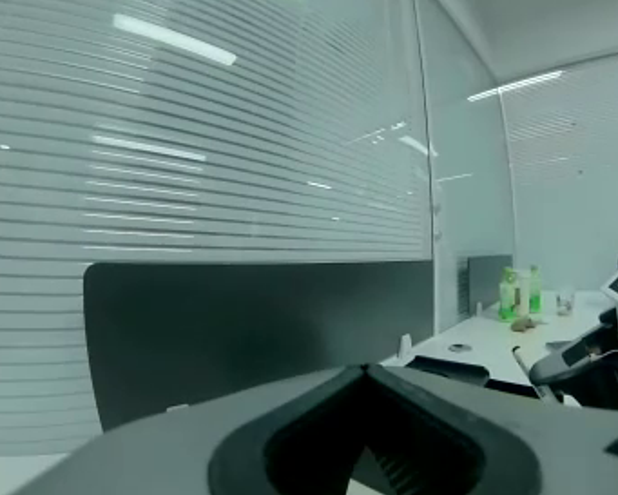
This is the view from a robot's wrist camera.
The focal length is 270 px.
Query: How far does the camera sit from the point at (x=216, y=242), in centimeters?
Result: The point at (x=216, y=242) sits about 43.3 cm away.
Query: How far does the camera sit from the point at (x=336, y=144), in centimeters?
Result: The point at (x=336, y=144) sits about 59.2 cm away.
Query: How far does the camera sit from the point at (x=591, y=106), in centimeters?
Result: The point at (x=591, y=106) sits about 112.0 cm away.
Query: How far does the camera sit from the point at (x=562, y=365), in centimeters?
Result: The point at (x=562, y=365) sits about 20.1 cm away.
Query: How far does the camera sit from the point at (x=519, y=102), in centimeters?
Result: The point at (x=519, y=102) sits about 153.2 cm away.
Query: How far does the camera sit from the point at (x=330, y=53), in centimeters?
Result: The point at (x=330, y=53) sits about 58.6 cm away.
